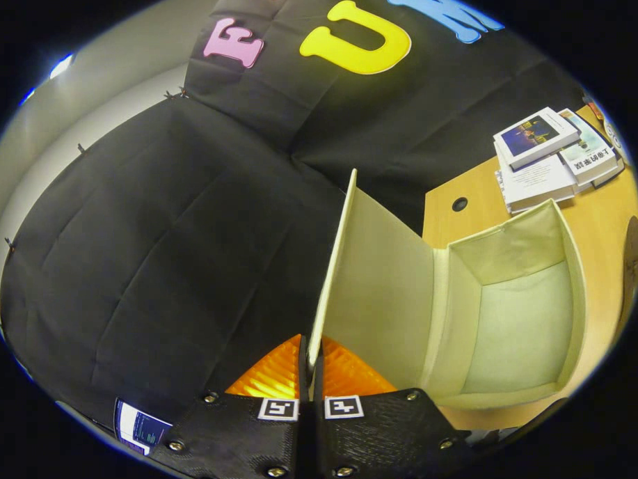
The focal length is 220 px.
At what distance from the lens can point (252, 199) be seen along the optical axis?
65.2 cm

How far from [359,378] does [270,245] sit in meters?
0.595

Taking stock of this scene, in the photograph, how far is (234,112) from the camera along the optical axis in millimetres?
658

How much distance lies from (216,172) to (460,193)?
0.772 metres

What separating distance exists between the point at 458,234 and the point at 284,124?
0.690 m

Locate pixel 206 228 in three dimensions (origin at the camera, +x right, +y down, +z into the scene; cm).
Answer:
(-30.2, -3.6, 55.2)

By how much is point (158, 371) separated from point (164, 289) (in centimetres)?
26.4

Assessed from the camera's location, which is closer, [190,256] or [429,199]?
[190,256]

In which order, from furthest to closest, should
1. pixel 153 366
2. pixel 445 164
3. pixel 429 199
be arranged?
pixel 429 199, pixel 445 164, pixel 153 366

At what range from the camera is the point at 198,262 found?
1.702ft

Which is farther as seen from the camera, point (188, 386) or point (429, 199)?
point (429, 199)

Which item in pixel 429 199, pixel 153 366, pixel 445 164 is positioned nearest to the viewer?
pixel 153 366

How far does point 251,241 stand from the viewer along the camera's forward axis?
62.2cm

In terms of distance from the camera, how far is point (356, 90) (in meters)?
0.516

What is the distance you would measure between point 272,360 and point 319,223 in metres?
0.685

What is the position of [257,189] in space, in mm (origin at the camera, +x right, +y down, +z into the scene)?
(-191, -182, 671)

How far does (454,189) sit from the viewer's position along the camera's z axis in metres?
0.645

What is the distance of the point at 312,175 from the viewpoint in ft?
2.629

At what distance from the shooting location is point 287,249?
0.685 m

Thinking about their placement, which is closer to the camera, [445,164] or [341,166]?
[445,164]

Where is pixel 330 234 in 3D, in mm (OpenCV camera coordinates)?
(39, -18, 788)

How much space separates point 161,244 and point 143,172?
0.839ft

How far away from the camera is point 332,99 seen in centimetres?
56.7
